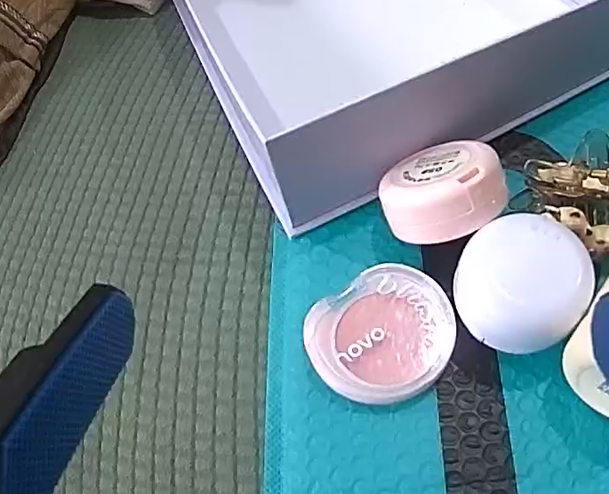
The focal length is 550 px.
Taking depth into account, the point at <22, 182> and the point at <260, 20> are 17.4 centimetres apart.
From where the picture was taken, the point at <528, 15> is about 28.1 centimetres away.
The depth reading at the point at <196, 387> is 21.2 centimetres.
